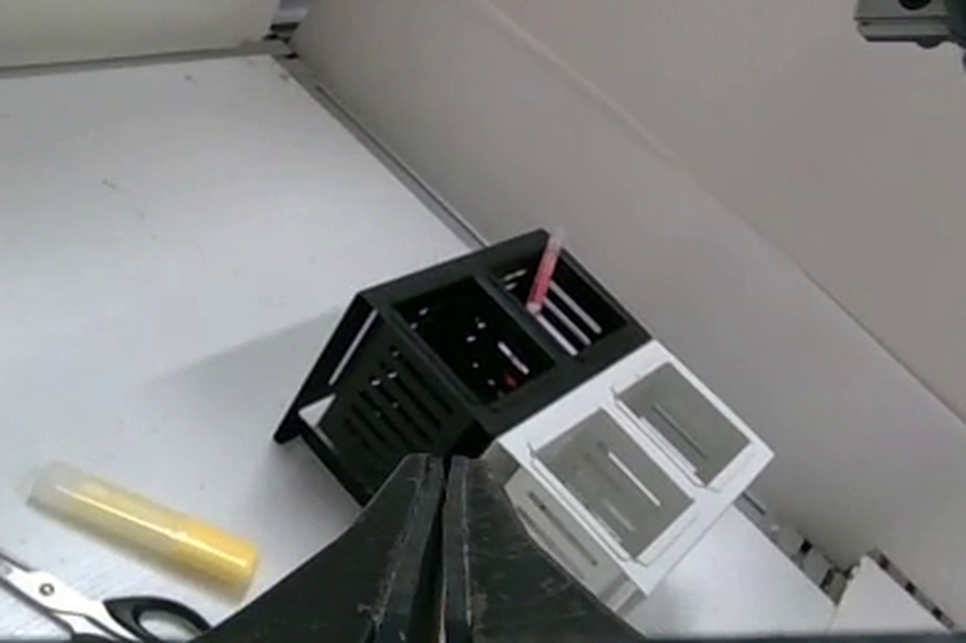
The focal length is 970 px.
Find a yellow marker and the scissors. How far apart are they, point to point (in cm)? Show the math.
Yellow marker: pixel (97, 503), depth: about 48.4 cm
Scissors: pixel (114, 619), depth: about 45.5 cm
Difference across the image: about 5.5 cm
Depth difference = 48.4 - 45.5 = 2.9 cm
Distance = sqrt(difference across the image^2 + depth difference^2) = sqrt(5.5^2 + 2.9^2) = 6.2 cm
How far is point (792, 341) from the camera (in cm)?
80.7
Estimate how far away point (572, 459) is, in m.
0.570
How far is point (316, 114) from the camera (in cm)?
86.6
